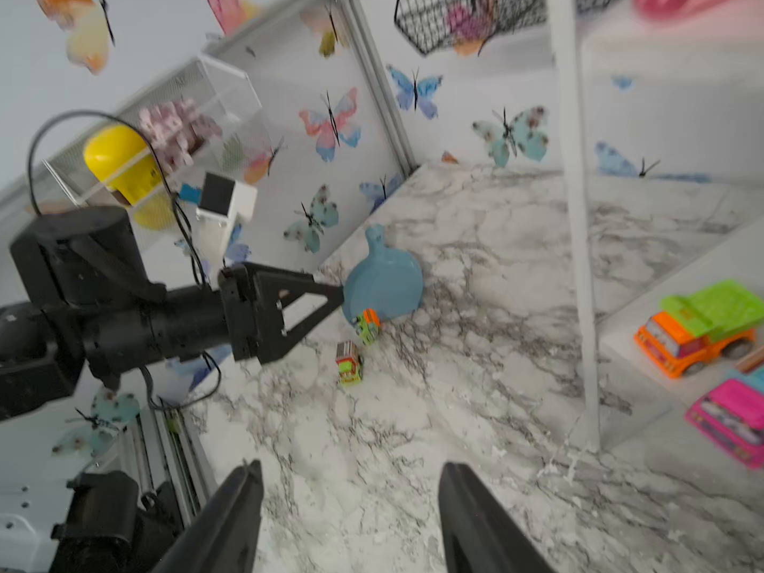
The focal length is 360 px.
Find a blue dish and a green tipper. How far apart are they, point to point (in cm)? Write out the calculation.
Blue dish: pixel (385, 278), depth ≈ 61.7 cm
Green tipper: pixel (723, 309), depth ≈ 18.6 cm
Offset across the image ≈ 12.3 cm
Depth offset = 61.7 - 18.6 = 43.1 cm
Total distance = √(offset across the image² + depth offset²) = √(12.3² + 43.1²) = 44.8 cm
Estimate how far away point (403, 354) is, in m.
0.503
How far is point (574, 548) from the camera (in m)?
0.294
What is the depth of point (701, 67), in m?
0.104
